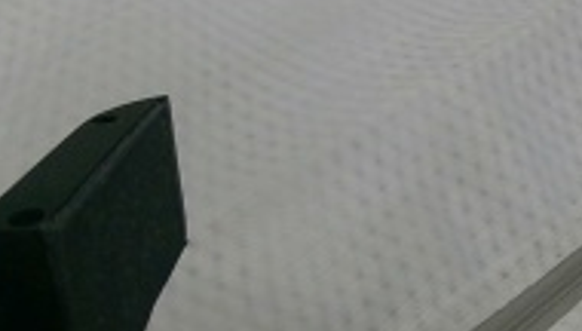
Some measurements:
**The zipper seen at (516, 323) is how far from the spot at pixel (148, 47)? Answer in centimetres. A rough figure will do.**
~14 centimetres.

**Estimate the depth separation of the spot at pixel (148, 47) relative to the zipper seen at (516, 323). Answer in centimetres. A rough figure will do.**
~4 centimetres.

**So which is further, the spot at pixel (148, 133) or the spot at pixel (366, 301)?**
The spot at pixel (366, 301).

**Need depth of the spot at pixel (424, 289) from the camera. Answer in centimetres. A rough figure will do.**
~17 centimetres.

